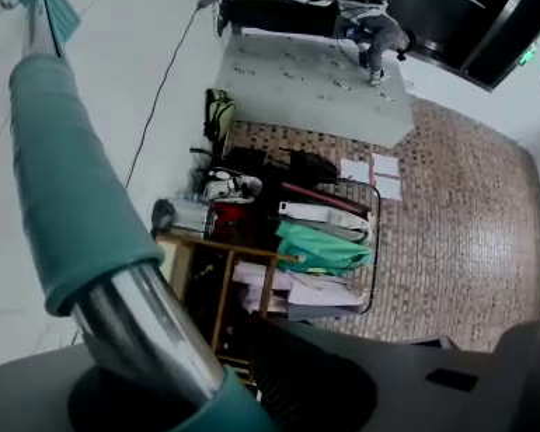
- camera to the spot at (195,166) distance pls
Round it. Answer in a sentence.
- Looking through the camera, the spot at (195,166) is about 1.5 m away.
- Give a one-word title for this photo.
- Clothes
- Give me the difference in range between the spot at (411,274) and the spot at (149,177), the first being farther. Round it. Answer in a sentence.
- With the spot at (149,177) set to zero depth, the spot at (411,274) sits at 0.9 m.
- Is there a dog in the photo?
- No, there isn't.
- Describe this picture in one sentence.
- A tilted view of a room shows clothes hanging on a rail beside a patterned brick-like surface, with a person near the top and a metal tube with teal wrapping up close on the left.
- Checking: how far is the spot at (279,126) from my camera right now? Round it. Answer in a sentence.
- From where the picture was taken, the spot at (279,126) is about 2.0 m away.
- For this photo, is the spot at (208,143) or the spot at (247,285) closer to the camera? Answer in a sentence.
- Of the spot at (208,143) and the spot at (247,285), the camera is closer to the spot at (247,285).
